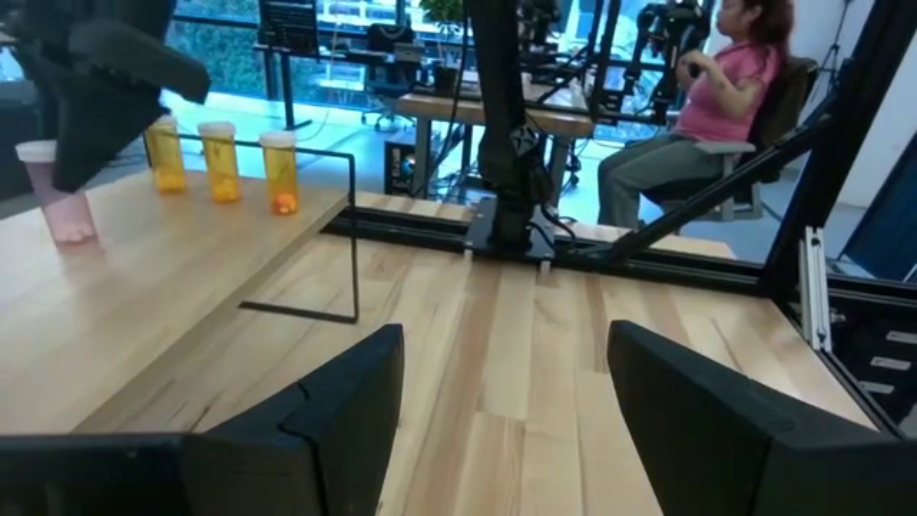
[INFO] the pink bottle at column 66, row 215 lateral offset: 26 cm left.
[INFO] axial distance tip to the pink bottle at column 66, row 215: 19 cm.
